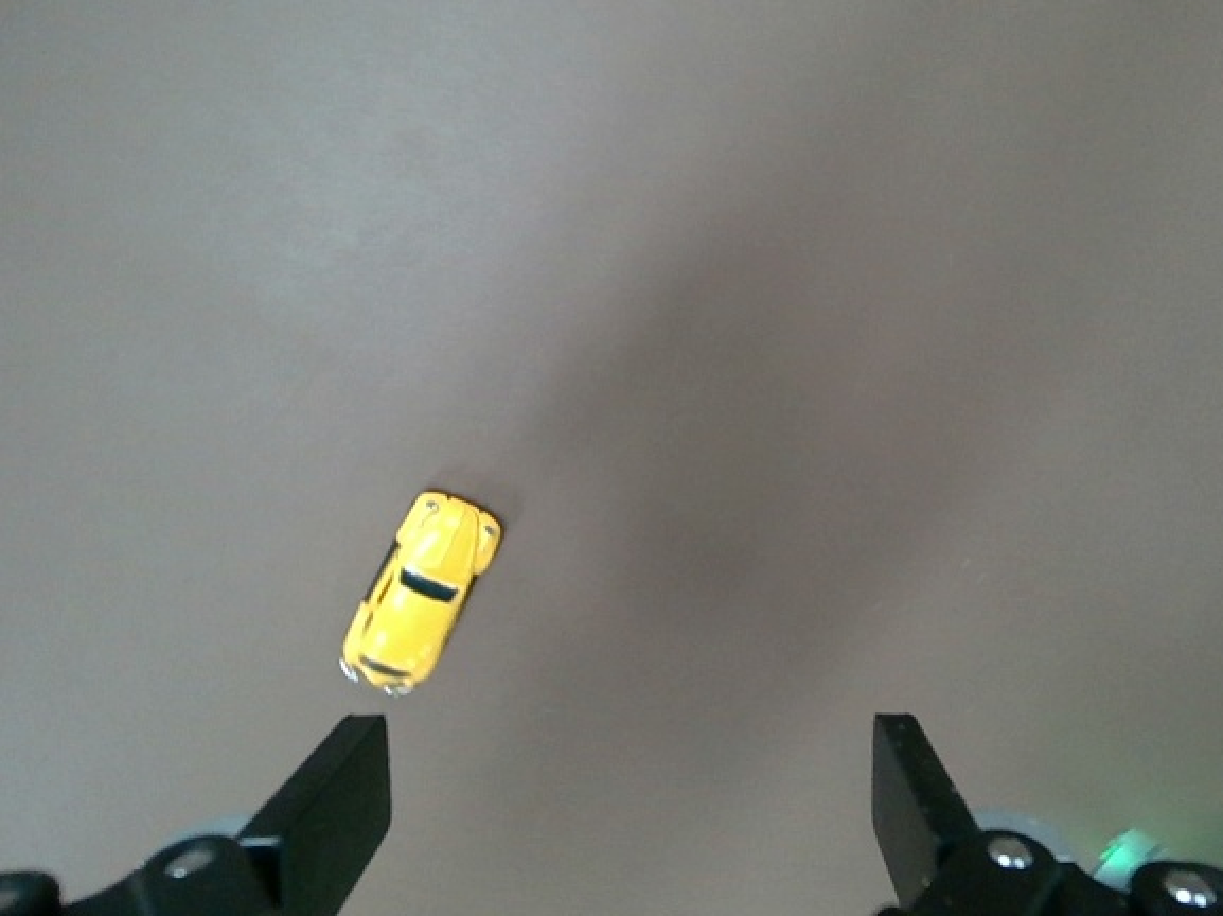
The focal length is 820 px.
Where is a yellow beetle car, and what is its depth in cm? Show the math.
Position in the image: (446, 545)
Edge pixels: (372, 683), (467, 503)
Span in the image = √((467 - 372)² + (683 - 503)²) = 204 px
True span ≈ 10.7 cm
Depth = focal length × true span / span in the image = 820 × 10.7 / 204 = 43.0 cm
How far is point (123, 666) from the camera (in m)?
0.42
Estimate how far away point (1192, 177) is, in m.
0.47
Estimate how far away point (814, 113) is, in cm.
42.3
